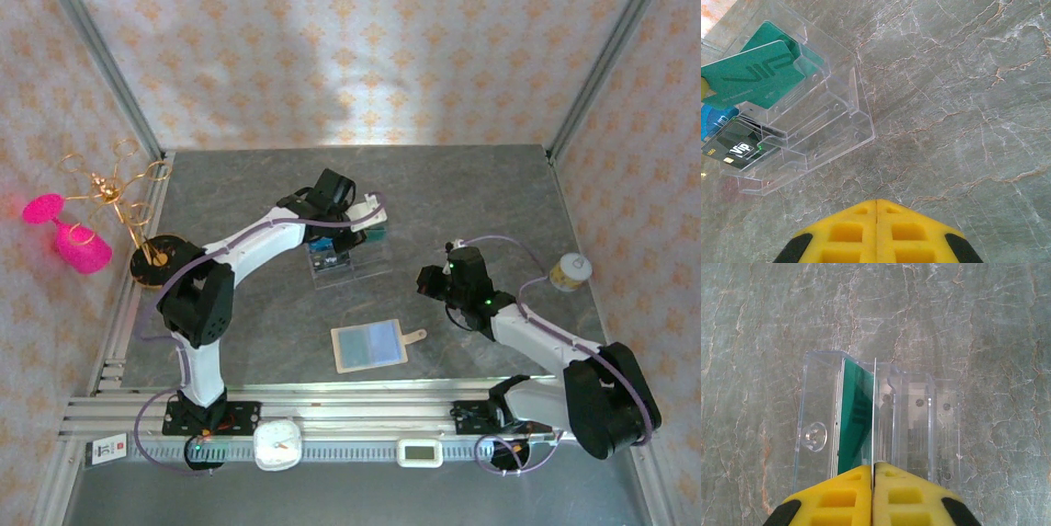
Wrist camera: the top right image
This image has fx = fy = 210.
<question>what's the side-to-side gap from the fingers to the blue card at 711,123</question>
<answer>left: 17.7 cm</answer>
<question>what's the side-to-side gap from the fingers to the black card at 734,150</question>
<answer>left: 16.6 cm</answer>
<question>what's the side-to-side gap from the fingers to the held teal credit card at 749,73</question>
<answer>left: 10.2 cm</answer>
<question>How far should the end effector advance along its axis to be level with the black card at 734,150?</question>
<answer>approximately 13.9 cm</answer>
<question>How far to go forward till I'm level with the held teal credit card at 749,73?</question>
<answer>approximately 10.2 cm</answer>
<question>How far above or below the gripper's pointing line does the held teal credit card at 749,73 sit in the in-hand camera?</question>
<answer>up: 3.9 cm</answer>
<question>How far should the end effector advance along its axis to be level with the blue card at 711,123?</question>
<answer>approximately 13.6 cm</answer>
